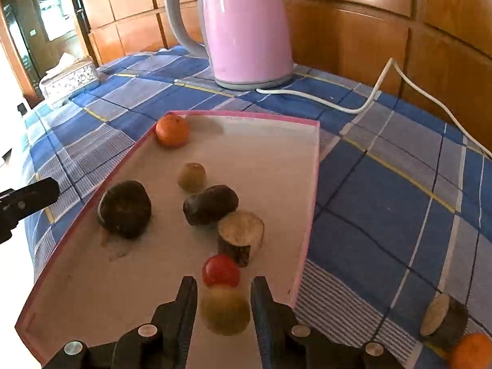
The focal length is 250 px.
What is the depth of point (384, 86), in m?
0.349
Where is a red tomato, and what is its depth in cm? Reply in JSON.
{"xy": [221, 272], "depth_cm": 15.8}
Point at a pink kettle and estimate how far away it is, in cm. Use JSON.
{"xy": [245, 16], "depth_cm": 28.0}
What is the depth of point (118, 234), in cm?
21.7
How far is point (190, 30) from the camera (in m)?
0.610
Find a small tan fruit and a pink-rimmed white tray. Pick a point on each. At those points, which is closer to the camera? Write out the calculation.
Small tan fruit: pixel (191, 176), depth: about 22.5 cm
Pink-rimmed white tray: pixel (311, 193), depth: about 18.3 cm
Comparison: 18.3 < 22.5
Closer: pink-rimmed white tray
